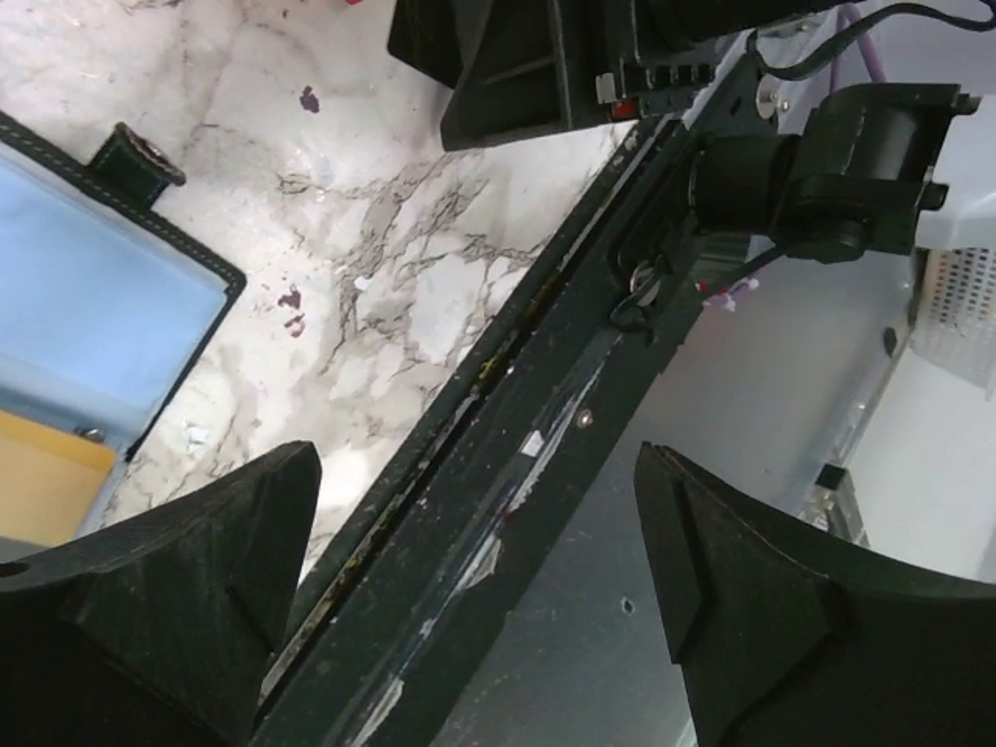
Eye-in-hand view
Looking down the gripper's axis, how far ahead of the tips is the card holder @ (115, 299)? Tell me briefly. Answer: Something like 7.2 centimetres.
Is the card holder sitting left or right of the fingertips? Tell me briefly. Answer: Looks like left.
